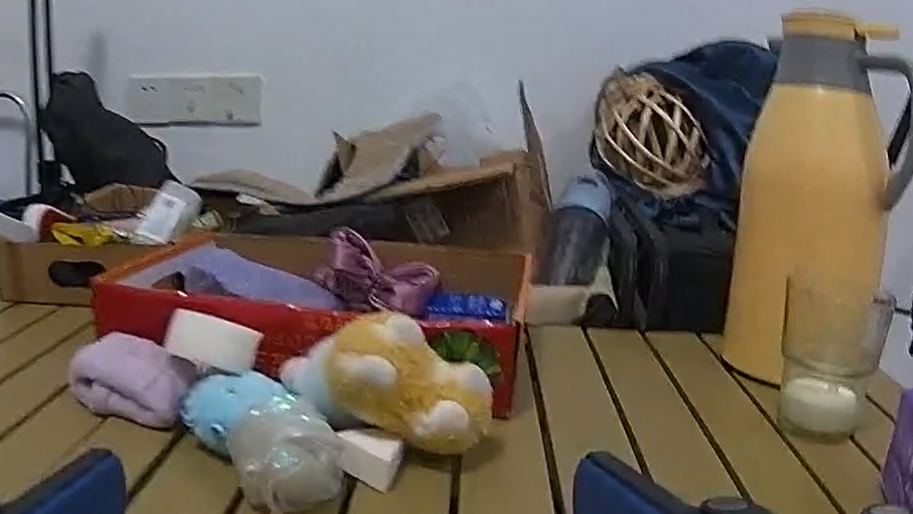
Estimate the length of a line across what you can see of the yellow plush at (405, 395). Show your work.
True span ~ 10.4 cm
Edge pixels: (327, 339), (473, 445)
Span in the image = sqrt((473 - 327)**2 + (445 - 339)**2) = 180 px
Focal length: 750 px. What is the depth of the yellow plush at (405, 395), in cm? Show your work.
Depth = focal length * true span / span in the image = 750 * 10.4 / 180 = 43.3 cm
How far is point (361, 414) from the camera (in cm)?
42.8
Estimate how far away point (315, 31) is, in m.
1.235
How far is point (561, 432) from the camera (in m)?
0.480
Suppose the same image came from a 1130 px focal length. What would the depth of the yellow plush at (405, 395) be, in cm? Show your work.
Depth = focal length * true span / span in the image = 1130 * 10.4 / 180 = 65.3 cm
